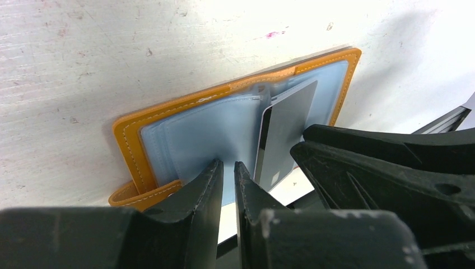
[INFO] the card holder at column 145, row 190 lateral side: Left
